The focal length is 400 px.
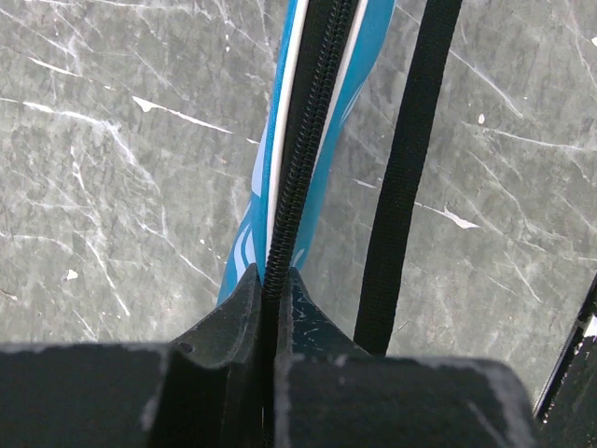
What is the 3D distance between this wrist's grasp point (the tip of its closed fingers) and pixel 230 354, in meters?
0.078

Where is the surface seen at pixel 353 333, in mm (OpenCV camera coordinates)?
(48, 97, 357)

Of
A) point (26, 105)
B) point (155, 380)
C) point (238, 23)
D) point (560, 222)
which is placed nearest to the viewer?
point (155, 380)

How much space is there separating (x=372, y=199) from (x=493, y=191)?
100mm

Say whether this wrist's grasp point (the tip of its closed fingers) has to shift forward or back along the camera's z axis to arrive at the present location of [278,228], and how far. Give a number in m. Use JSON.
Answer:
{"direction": "back", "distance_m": 0.035}

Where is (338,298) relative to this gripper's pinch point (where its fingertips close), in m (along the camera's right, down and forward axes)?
(0.042, 0.047, 0.207)

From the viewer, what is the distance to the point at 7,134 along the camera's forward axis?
386 millimetres

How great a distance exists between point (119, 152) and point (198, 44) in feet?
0.403

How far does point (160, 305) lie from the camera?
37.5 cm

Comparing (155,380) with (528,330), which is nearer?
(155,380)

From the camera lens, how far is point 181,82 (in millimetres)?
364

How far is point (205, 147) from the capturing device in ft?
1.196

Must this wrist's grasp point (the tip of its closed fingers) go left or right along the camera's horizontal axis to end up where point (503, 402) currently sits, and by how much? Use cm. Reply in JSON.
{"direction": "right", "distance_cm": 2.4}

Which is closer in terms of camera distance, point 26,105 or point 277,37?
point 277,37

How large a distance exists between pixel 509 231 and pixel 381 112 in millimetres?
147

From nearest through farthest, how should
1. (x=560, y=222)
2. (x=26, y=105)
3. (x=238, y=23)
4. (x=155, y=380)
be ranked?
(x=155, y=380)
(x=560, y=222)
(x=238, y=23)
(x=26, y=105)

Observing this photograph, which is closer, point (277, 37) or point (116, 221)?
point (277, 37)

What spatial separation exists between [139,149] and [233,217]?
10.9 cm

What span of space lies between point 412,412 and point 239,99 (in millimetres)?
356

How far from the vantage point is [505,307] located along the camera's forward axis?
1.116ft

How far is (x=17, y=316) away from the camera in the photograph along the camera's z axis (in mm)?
393

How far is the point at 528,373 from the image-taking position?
0.340 metres

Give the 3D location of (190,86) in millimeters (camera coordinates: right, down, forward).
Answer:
(-98, -125, 363)

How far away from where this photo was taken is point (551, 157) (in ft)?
1.086

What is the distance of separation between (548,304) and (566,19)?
0.234 meters

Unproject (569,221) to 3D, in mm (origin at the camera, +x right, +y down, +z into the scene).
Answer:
(224, -2, 331)

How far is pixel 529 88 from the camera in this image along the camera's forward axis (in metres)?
0.331
